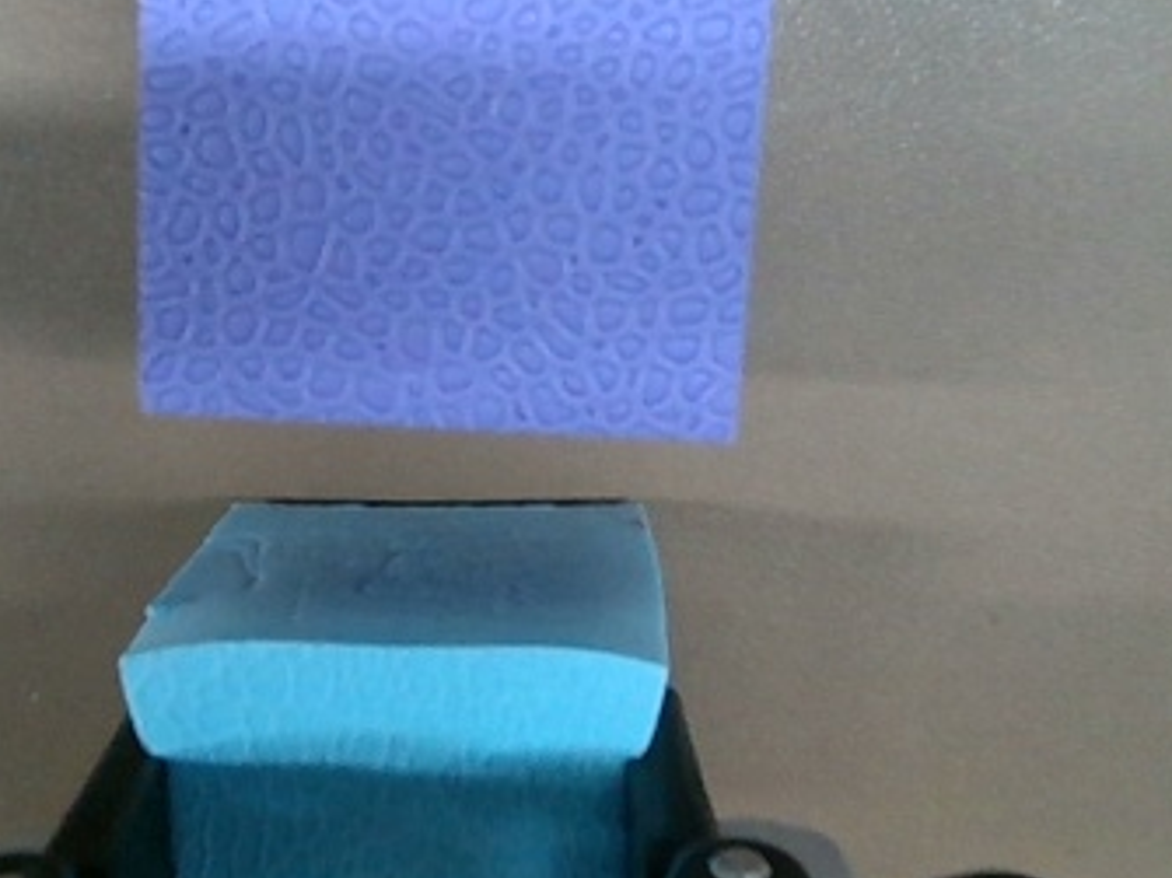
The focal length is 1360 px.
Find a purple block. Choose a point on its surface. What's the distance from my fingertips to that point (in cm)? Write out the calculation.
Where the fingertips would meet: at (413, 799), depth: about 16.4 cm
Purple block: at (460, 40), depth: about 13.2 cm
Ahead = object depth - fingertip depth = 13.2 - 16.4 = -3.2 cm
Right of the fingertips: about 0.7 cm
Down from the fingertips: about -8.6 cm
Distance = sqrt(ahead^2 + right^2 + down^2) = sqrt((-3.2)^2 + 0.7^2 + (-8.6)^2) = 9.2 cm
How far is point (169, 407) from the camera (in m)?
0.137
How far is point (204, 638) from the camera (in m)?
0.136
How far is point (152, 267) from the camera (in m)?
0.136
